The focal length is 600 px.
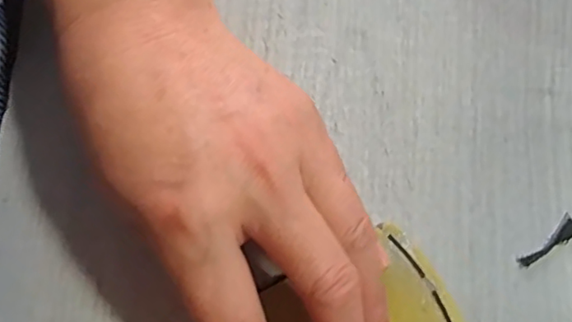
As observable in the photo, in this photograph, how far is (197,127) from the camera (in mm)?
199

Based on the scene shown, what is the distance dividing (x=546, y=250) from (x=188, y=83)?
0.523ft

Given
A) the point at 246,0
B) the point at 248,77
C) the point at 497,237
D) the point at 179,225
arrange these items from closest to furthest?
the point at 179,225 < the point at 248,77 < the point at 497,237 < the point at 246,0

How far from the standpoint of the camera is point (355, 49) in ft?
0.87

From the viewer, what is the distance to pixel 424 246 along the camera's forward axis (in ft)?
0.81

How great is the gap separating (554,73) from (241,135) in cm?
15.0

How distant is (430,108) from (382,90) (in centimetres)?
2.2

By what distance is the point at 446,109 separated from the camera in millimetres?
256

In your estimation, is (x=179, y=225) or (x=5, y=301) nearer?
(x=179, y=225)

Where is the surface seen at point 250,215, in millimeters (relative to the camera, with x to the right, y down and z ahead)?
(-11, 17, 197)

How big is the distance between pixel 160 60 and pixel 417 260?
0.13 metres

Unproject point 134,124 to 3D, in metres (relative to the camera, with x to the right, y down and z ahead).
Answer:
(-0.050, -0.012, 0.202)

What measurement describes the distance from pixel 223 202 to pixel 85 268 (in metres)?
0.09

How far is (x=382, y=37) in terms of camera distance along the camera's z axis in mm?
264

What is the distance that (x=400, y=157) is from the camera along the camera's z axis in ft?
0.83

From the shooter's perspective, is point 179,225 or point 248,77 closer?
point 179,225

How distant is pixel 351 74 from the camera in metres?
0.26

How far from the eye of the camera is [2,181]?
26.0cm

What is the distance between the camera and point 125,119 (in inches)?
7.99

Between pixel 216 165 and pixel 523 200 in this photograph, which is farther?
pixel 523 200

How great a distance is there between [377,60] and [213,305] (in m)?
0.13

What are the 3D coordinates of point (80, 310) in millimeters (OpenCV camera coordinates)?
(-81, 59, 248)

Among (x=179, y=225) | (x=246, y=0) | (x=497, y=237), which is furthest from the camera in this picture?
(x=246, y=0)
